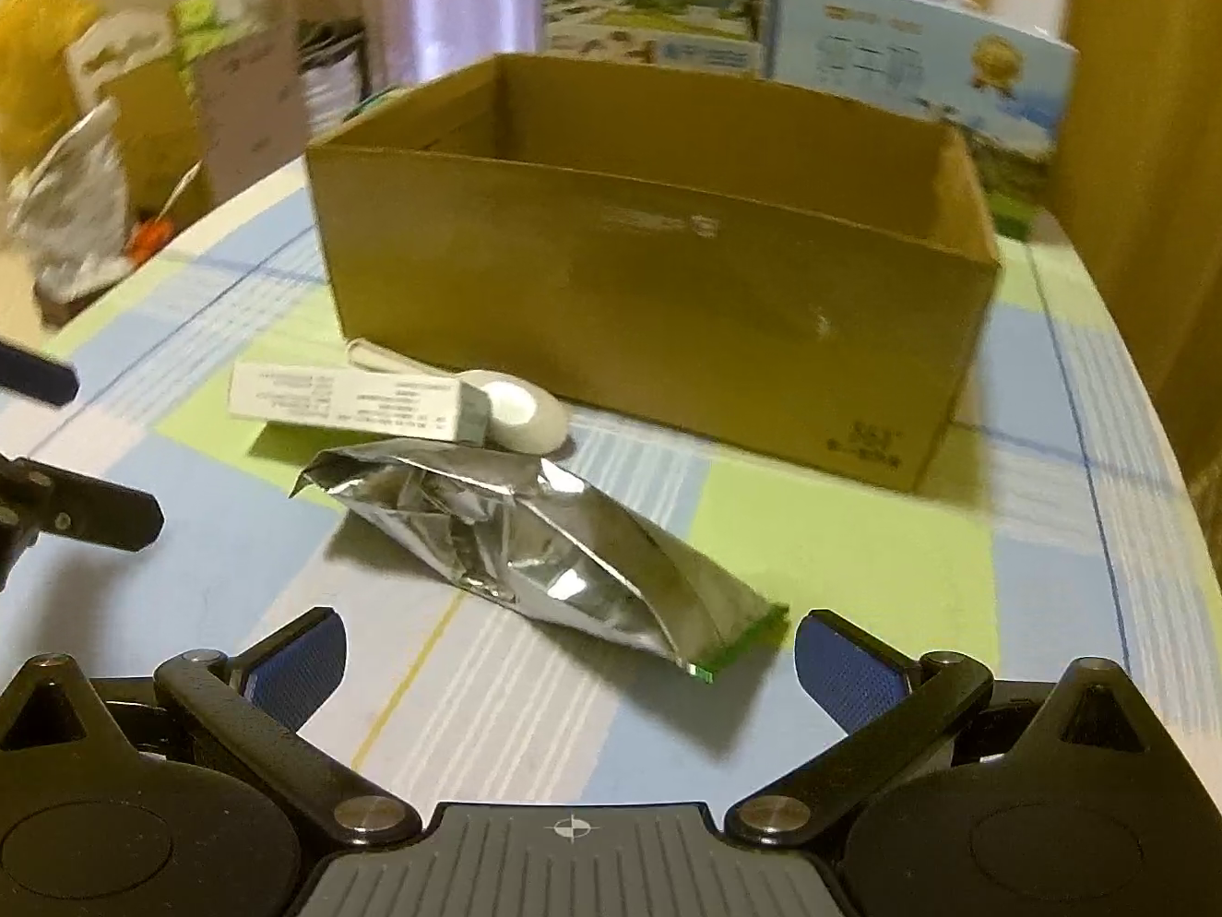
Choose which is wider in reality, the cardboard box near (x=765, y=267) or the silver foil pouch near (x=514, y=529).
the cardboard box

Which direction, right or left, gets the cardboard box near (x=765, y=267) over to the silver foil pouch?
left

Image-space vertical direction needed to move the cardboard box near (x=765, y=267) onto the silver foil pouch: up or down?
down

